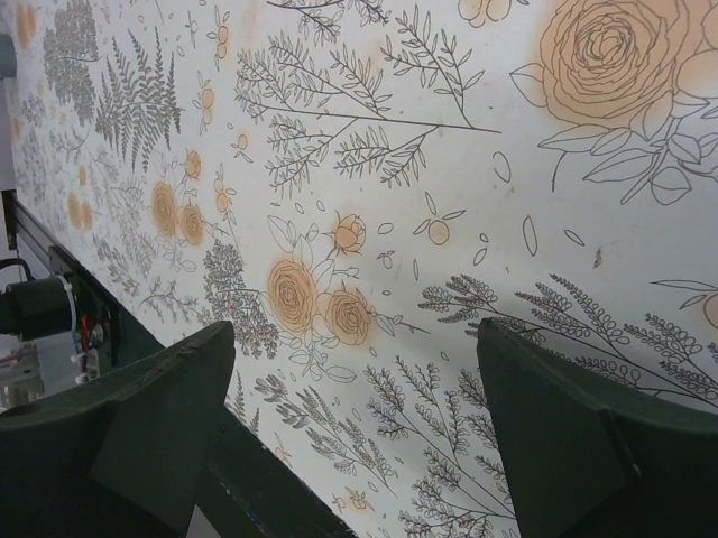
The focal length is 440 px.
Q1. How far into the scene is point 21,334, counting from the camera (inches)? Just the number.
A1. 17.4

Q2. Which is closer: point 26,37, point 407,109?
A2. point 407,109

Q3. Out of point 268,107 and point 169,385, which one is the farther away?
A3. point 268,107

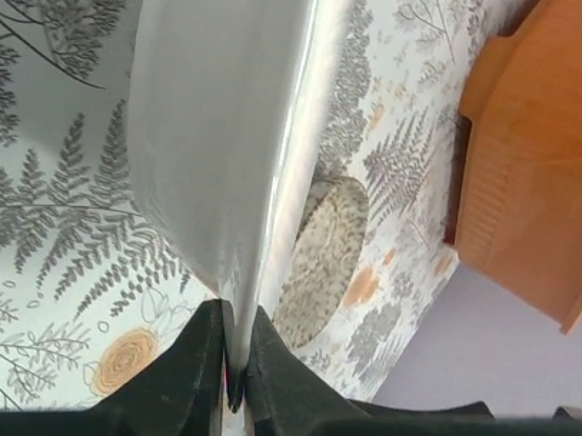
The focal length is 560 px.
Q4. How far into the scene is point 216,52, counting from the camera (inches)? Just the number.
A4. 5.1

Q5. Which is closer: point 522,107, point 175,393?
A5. point 175,393

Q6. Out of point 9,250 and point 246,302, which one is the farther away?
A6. point 9,250

